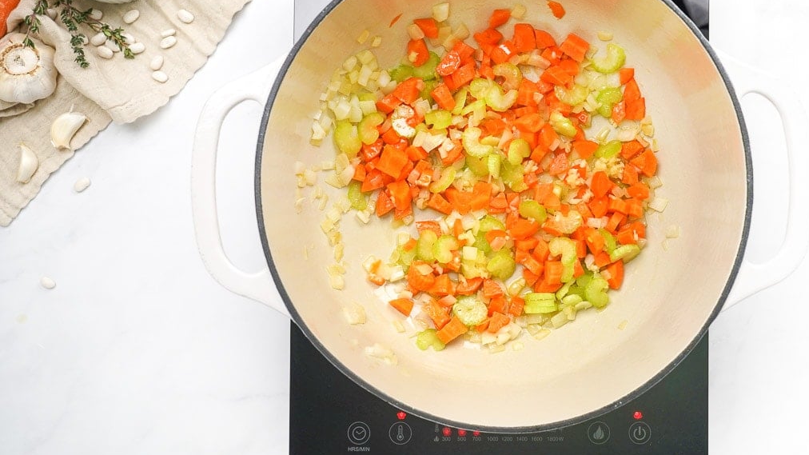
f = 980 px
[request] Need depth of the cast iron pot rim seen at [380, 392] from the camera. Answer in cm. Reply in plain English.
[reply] The distance from the camera to the cast iron pot rim seen at [380, 392] is 55.8 cm.
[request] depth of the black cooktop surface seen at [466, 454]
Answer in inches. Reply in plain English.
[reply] Looking through the camera, the black cooktop surface seen at [466, 454] is about 25.2 in away.
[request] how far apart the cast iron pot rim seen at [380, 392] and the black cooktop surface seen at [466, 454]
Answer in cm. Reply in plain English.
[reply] The direct distance between the cast iron pot rim seen at [380, 392] and the black cooktop surface seen at [466, 454] works out to 11.2 cm.
